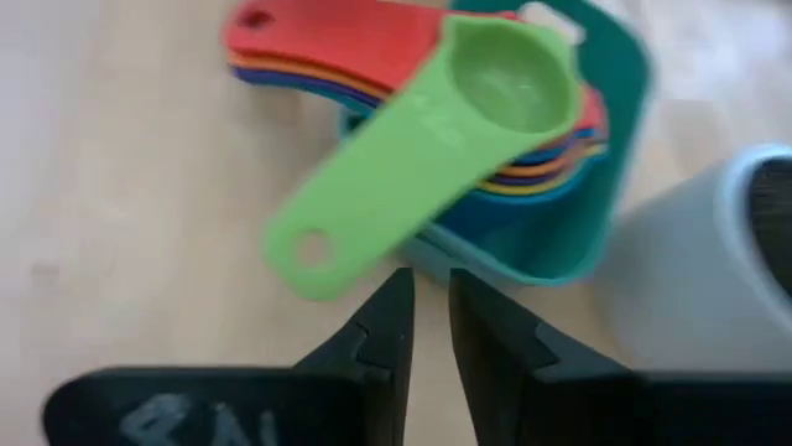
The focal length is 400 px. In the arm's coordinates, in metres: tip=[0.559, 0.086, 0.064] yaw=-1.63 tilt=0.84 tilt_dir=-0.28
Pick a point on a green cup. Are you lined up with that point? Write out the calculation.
Green cup: at (501, 79)
Spot straight below the gripper: (382, 333)
Offset right in the picture ≈ 0.024 m
Offset up in the picture ≈ 0.073 m
Picture right, in the arm's axes = (cos(yaw), sin(yaw)) = (cos(-1.63), sin(-1.63)) = (-0.059, -0.998)
Picture up, in the arm's axes = (-sin(yaw), cos(yaw)) = (0.998, -0.059)
Move = offset right × picture right + offset up × picture up = 0.024 × (-0.059, -0.998) + 0.073 × (0.998, -0.059) = (0.071, -0.028) m
New position = tip + move = (0.559, 0.086) + (0.071, -0.028) = (0.630, 0.058) m
Length of the move = √(0.071² + (-0.028)²) = 0.076 m
Lined up (within 0.02 m)? 0.076 ≥ 0.02, so no
